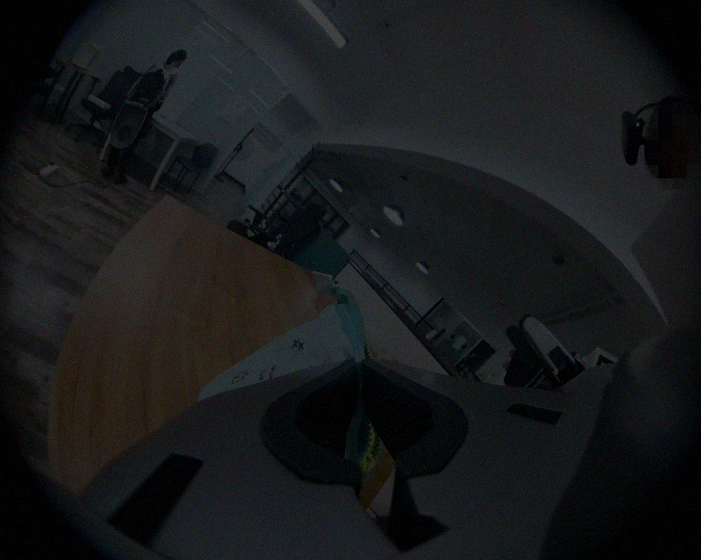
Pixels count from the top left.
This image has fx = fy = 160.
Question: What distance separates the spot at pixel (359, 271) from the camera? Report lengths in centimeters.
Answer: 108.2

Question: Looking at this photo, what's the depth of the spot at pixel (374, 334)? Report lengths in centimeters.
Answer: 88.6

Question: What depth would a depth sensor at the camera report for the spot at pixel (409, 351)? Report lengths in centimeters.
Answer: 76.2

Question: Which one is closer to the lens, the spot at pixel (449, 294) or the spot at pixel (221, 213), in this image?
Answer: spot at pixel (221, 213)

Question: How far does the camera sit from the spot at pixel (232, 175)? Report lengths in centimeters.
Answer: 374.3

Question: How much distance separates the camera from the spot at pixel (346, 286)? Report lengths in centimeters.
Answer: 108.9

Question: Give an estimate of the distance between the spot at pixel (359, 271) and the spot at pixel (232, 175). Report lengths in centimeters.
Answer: 542.2

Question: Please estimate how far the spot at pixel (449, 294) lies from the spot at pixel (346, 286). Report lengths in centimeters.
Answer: 600.0

